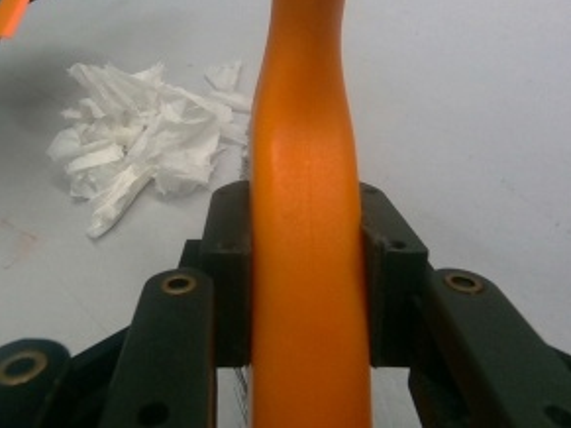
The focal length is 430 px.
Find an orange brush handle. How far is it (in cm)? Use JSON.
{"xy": [311, 350], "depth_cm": 7.5}
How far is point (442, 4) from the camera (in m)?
0.341
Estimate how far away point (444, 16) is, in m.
0.329
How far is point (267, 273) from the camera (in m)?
0.080
